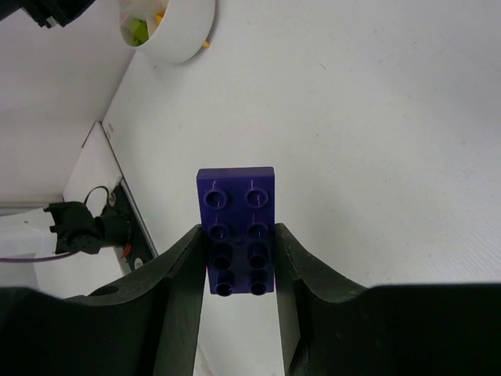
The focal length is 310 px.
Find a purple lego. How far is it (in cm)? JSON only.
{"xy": [236, 196], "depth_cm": 12.8}
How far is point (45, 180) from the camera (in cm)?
81.1
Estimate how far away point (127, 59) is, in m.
0.66
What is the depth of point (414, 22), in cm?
30.1
